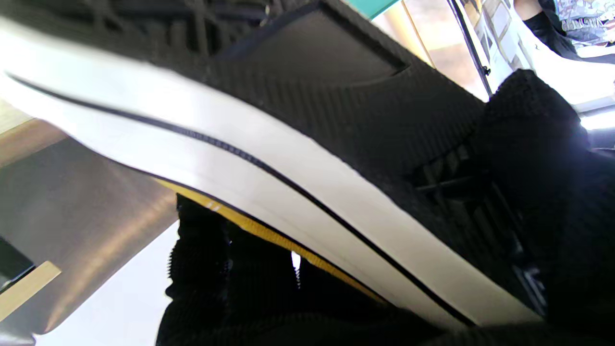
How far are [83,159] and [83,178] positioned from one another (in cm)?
2.7

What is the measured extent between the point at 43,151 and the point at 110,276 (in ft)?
0.605

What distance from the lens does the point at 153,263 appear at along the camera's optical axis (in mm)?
384

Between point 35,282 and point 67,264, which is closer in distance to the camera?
point 35,282

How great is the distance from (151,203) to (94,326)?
0.167 meters

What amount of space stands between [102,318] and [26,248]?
12.6cm

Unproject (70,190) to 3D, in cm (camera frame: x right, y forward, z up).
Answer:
(-32.2, 34.3, -2.6)

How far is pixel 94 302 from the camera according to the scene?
0.338 meters

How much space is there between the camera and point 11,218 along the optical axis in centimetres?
30.4

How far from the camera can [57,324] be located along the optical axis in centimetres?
31.4

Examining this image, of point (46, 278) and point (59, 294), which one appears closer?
point (46, 278)

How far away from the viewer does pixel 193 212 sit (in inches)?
3.67

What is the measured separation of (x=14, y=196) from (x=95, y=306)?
167mm

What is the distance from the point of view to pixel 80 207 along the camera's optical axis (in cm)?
34.7

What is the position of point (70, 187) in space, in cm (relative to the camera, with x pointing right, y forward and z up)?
(-32.2, 34.3, -2.2)

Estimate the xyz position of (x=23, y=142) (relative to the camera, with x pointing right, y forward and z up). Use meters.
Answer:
(-0.360, 0.318, 0.034)

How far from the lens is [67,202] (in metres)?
0.339

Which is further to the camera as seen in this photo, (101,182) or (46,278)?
(101,182)

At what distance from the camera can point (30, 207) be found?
316 mm

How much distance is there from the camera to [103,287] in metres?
0.345

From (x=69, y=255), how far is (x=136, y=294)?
9.7 cm
